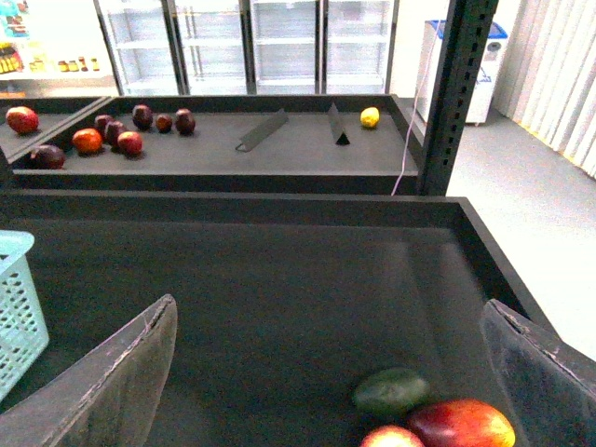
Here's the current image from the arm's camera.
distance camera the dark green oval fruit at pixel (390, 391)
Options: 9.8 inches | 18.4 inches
18.4 inches
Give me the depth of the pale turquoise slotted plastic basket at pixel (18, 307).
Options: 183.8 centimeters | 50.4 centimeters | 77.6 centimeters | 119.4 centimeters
50.4 centimeters
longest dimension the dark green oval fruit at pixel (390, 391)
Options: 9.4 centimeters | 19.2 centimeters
9.4 centimeters
